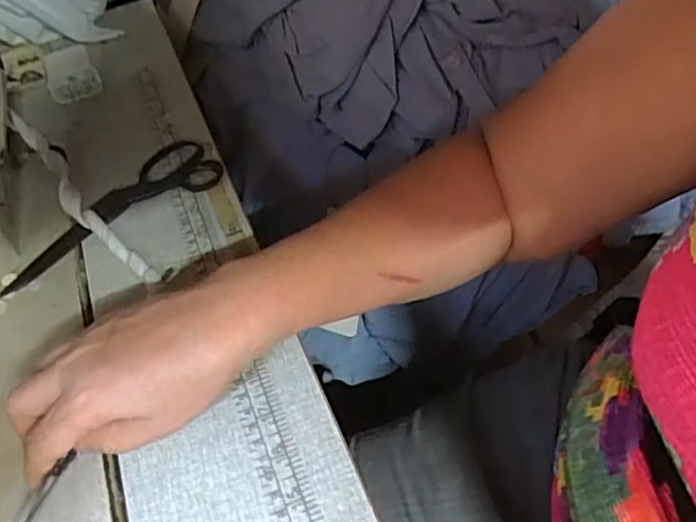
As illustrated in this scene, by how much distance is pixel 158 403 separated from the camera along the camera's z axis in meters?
0.31

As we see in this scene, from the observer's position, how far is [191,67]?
707mm

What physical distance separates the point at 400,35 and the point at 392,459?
0.35 m

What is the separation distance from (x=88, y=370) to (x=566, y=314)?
536 millimetres

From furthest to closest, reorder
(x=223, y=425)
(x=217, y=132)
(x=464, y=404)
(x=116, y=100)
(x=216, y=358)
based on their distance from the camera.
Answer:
(x=217, y=132), (x=116, y=100), (x=464, y=404), (x=223, y=425), (x=216, y=358)

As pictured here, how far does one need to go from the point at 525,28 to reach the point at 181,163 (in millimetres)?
298

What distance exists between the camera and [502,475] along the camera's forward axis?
474mm

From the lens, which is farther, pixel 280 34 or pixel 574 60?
pixel 280 34

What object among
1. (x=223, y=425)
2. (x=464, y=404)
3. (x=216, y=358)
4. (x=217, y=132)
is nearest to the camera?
(x=216, y=358)

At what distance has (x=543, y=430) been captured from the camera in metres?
0.48

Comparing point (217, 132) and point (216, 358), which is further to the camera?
point (217, 132)

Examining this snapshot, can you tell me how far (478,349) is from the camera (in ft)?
2.23

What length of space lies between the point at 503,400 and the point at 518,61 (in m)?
0.28

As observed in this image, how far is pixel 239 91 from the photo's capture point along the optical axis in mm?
627

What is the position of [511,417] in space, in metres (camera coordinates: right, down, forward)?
(0.123, 0.118, 0.495)

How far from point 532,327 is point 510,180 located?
366 millimetres

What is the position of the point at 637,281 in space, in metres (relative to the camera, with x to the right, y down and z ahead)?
(0.311, 0.022, 0.707)

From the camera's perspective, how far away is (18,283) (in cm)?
43.4

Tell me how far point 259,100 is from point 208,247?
22.6cm

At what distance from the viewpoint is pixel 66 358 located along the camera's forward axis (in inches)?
12.27

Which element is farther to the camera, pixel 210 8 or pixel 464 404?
pixel 210 8

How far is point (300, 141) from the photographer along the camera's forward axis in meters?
0.60

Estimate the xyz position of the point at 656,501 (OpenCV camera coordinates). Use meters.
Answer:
(0.145, 0.113, 0.309)
